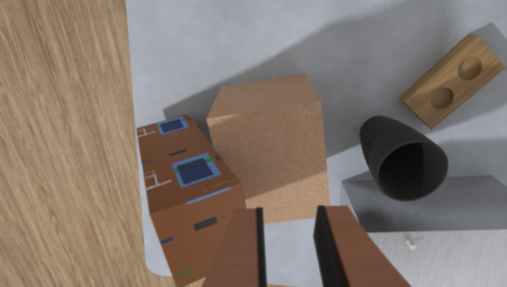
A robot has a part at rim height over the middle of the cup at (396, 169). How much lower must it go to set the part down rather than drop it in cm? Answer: 6.5
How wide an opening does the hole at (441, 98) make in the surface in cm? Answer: 1.8
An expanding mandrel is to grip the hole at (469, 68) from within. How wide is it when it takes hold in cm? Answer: 1.8
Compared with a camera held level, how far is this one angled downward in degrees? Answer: 65
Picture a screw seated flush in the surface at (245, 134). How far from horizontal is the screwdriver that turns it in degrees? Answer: 90
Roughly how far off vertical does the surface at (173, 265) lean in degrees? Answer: 67
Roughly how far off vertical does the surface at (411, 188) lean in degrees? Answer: 2
